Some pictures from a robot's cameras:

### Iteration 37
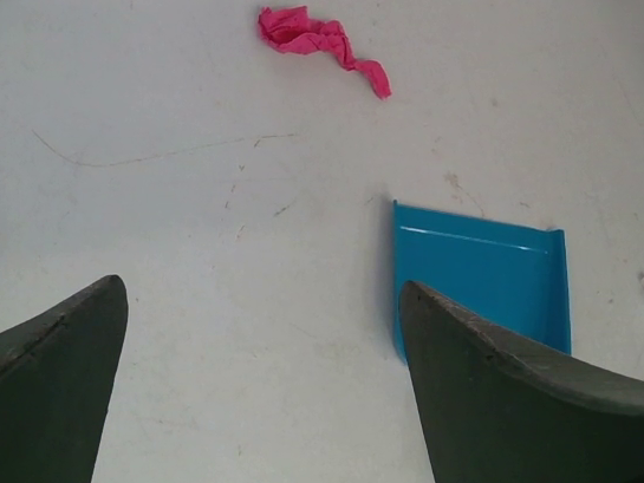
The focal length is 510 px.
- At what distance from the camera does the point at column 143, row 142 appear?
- ~310 mm
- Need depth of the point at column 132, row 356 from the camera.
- ~287 mm

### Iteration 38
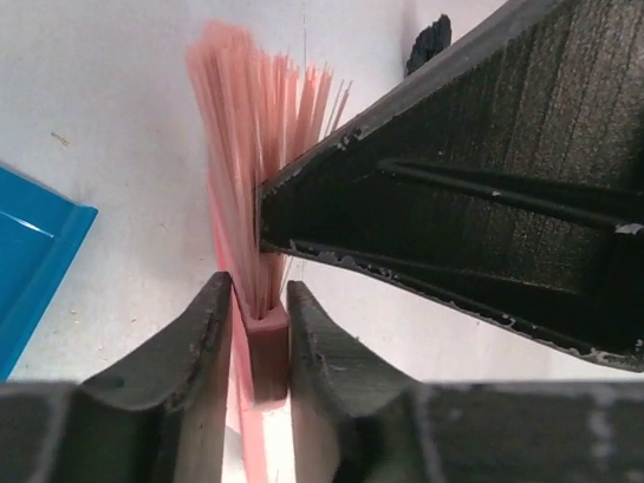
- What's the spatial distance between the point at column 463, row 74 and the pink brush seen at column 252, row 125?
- ~47 mm
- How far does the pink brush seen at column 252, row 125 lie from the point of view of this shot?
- ~114 mm
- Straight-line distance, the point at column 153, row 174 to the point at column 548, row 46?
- ~165 mm

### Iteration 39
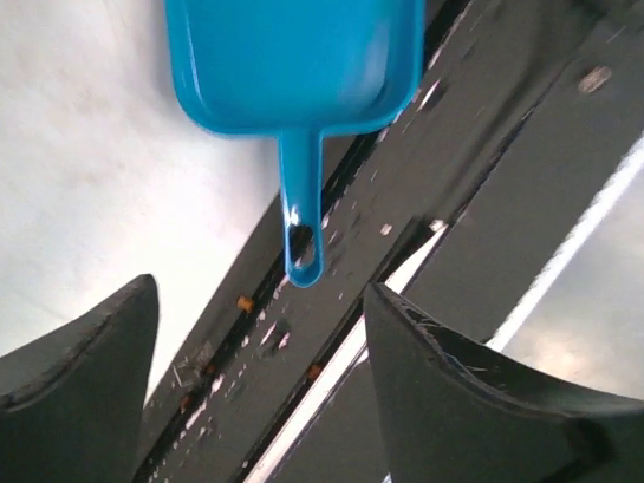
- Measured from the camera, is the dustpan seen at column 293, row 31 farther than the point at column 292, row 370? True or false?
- false
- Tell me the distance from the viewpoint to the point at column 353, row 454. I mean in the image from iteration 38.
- ~46 mm

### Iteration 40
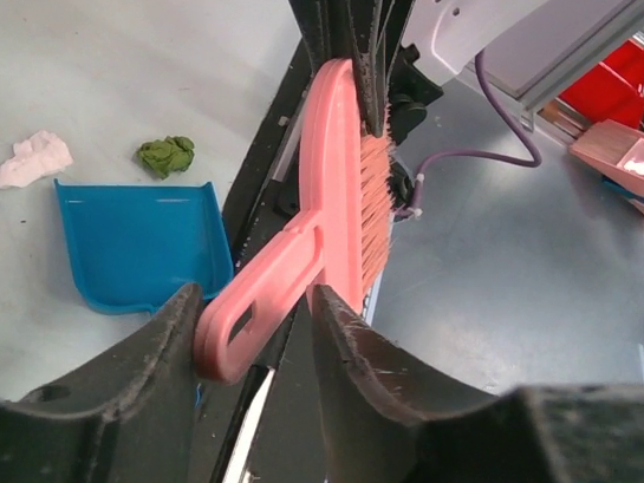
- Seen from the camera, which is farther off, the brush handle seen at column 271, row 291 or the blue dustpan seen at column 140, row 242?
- the blue dustpan
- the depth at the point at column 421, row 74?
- ~388 mm
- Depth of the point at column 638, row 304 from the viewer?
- ~656 mm
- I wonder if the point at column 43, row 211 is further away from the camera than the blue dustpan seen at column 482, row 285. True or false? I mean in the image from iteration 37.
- false
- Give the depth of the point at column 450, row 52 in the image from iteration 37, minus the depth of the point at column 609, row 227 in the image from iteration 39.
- 83 mm

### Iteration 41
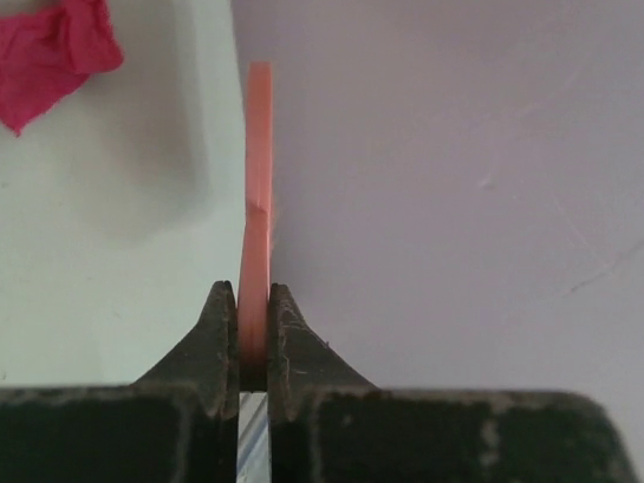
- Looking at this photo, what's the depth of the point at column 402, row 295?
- ~442 mm
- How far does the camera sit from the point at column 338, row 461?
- ~32 mm
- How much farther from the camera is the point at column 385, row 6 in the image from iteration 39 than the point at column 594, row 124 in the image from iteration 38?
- 167 mm

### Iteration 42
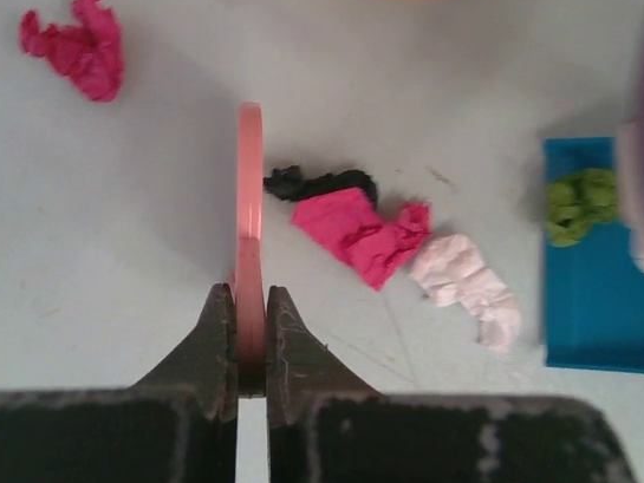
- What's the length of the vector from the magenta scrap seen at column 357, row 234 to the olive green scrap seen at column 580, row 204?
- ~114 mm
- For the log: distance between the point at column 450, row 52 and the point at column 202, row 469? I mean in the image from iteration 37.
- ~328 mm
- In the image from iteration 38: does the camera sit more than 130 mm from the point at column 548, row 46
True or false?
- false
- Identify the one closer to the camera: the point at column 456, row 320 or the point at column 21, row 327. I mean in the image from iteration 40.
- the point at column 21, row 327
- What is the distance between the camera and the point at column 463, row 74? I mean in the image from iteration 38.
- ~90 mm
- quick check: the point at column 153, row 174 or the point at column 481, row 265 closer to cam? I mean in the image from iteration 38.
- the point at column 481, row 265
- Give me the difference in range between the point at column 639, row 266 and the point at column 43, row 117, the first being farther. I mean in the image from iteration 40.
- ~316 mm
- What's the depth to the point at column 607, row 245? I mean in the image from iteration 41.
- ~368 mm
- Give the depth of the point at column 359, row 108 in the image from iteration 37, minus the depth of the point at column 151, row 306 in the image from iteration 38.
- 145 mm
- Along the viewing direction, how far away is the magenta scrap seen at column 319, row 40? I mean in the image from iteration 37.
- ~337 mm
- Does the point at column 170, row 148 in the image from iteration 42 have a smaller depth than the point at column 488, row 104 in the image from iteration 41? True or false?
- true
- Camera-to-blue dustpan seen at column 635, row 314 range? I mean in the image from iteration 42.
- ~302 mm
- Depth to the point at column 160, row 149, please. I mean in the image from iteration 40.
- ~404 mm
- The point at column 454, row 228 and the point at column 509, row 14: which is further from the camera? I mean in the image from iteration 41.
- the point at column 454, row 228
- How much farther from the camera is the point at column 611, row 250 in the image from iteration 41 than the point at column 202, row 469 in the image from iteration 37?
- 82 mm
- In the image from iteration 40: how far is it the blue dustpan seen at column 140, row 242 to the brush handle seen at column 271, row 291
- ~257 mm
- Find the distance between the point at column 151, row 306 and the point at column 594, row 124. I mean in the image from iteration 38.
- ~174 mm
